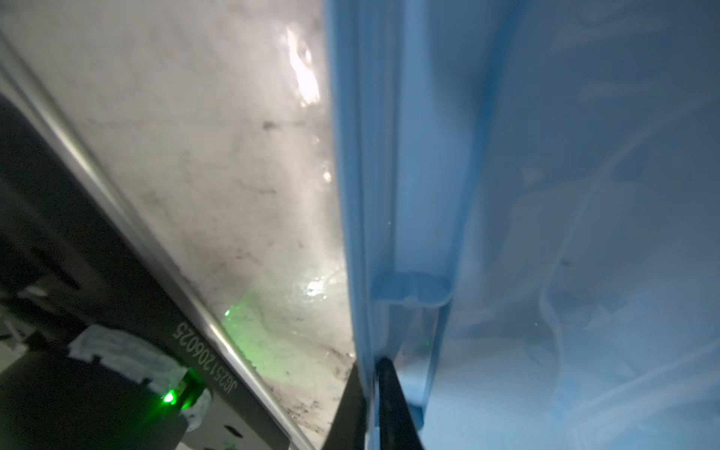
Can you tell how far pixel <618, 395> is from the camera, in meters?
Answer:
0.087 m, roughly.
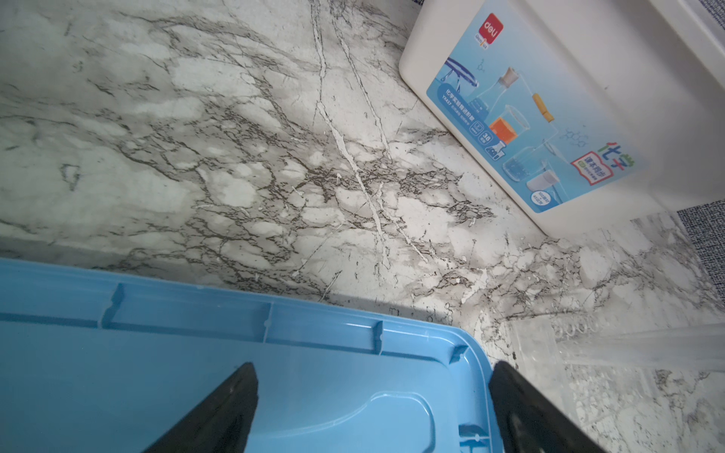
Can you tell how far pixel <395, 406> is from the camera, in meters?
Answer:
0.167 m, roughly.
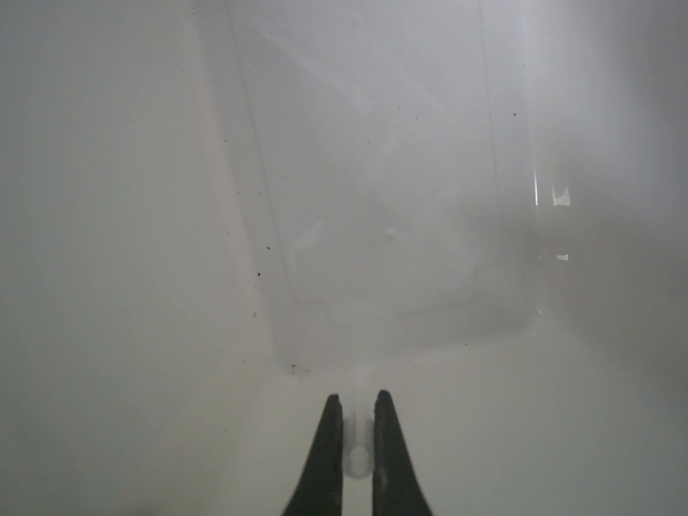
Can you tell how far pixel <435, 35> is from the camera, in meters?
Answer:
0.152 m, roughly.
